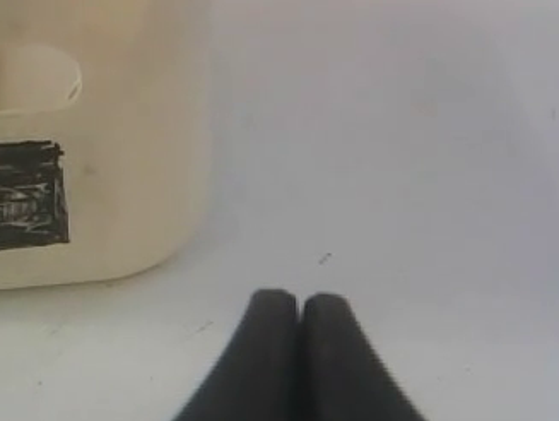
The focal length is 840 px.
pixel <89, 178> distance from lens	31 cm
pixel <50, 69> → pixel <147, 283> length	10 cm
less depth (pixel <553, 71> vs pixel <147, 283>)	Pixel <147, 283>
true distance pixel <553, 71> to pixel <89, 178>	28 cm
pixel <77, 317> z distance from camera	34 cm
